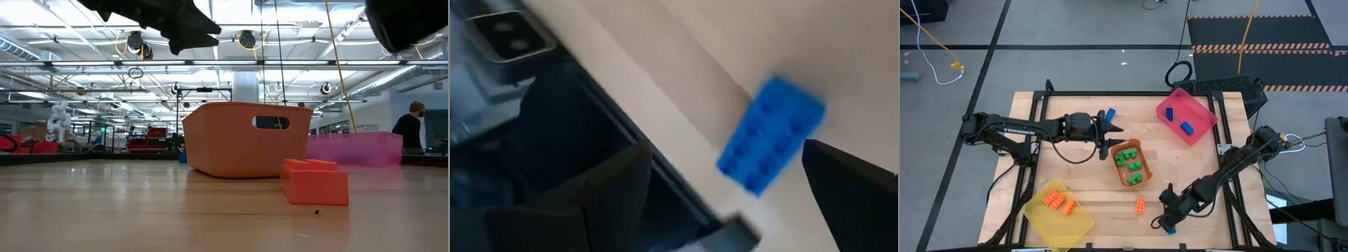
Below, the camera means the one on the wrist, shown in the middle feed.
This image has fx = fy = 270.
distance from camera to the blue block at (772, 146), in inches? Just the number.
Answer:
5.8
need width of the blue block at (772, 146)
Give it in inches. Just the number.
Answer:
1.3
